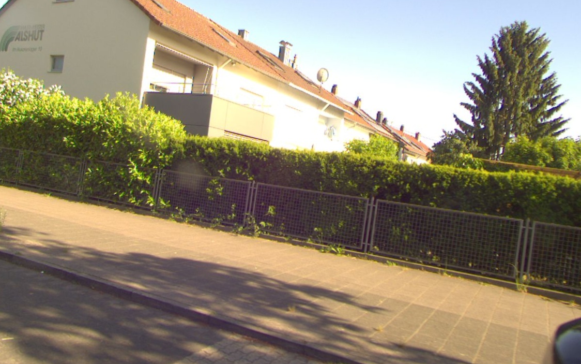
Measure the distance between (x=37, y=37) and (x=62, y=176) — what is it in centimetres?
1080

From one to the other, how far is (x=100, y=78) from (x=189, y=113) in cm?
449

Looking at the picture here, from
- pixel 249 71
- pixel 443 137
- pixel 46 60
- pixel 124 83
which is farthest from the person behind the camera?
pixel 443 137

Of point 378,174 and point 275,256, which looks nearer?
point 275,256

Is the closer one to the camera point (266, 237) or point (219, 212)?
point (266, 237)

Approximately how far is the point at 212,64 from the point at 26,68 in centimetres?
800

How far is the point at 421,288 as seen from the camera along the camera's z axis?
7.56m

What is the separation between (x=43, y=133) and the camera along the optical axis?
43.5 ft

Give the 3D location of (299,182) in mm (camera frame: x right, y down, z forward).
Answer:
(154, 0, 10176)

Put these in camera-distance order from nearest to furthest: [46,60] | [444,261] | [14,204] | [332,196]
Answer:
[444,261] → [332,196] → [14,204] → [46,60]

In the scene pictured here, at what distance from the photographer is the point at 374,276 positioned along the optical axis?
311 inches

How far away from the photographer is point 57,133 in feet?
42.8

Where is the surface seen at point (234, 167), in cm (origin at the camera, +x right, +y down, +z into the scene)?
(-121, -30, 1088)

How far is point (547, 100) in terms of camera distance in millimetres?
45225

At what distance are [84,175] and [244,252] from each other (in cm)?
625

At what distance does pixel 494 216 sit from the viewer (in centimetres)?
869

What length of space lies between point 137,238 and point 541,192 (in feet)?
21.6

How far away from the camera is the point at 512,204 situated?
9.18m

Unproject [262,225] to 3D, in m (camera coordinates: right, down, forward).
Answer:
(-0.60, 0.89, 10.74)

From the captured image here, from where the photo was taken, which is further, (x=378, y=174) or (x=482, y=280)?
(x=378, y=174)

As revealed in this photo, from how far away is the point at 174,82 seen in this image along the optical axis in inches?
825

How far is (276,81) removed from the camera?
26.3 m

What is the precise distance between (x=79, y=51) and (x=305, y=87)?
13.2 m
